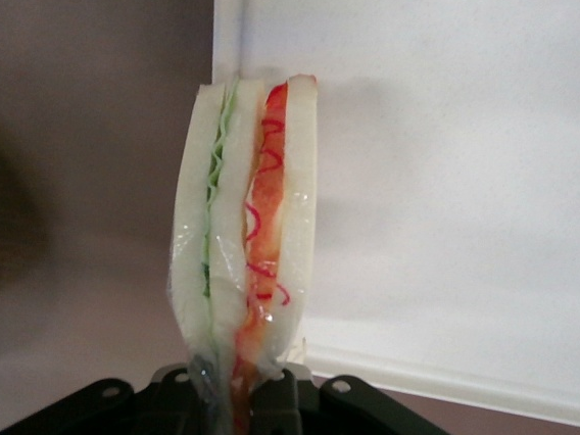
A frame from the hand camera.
how much farther is the cream tray at x=446, y=174 compared to point x=229, y=135
I need it in centimetres. Answer in a sentence.
=> With point x=229, y=135 set to zero depth, the cream tray at x=446, y=174 sits at 5.2 cm.
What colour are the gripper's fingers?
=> Black
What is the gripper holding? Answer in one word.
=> Sandwich
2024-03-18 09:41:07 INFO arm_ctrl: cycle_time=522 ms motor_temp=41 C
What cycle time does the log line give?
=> The log line gives a cycle time of 522 ms.
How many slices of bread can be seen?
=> Three slices
